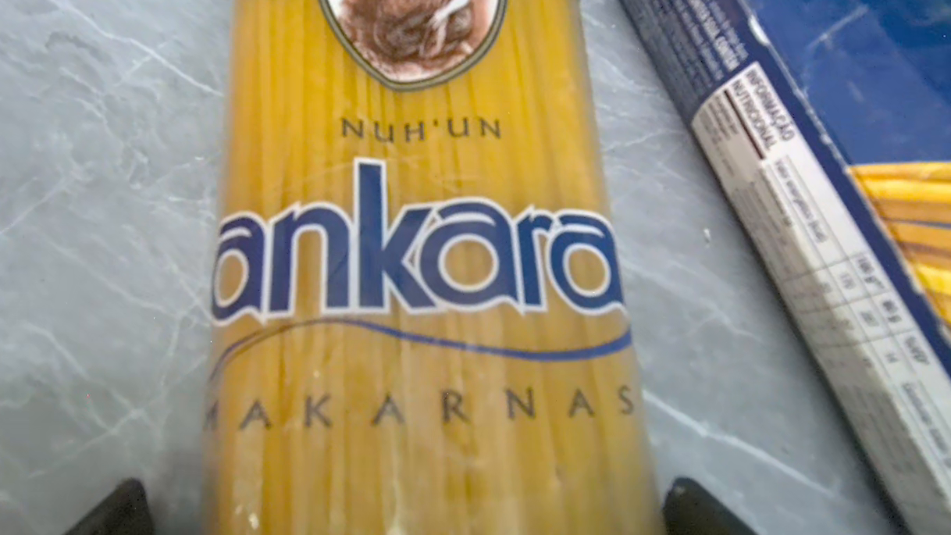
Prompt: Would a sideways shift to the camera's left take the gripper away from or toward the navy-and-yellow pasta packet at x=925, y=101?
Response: Away from.

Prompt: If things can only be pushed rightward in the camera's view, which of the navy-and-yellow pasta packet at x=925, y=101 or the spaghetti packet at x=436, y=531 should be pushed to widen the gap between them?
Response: The navy-and-yellow pasta packet.

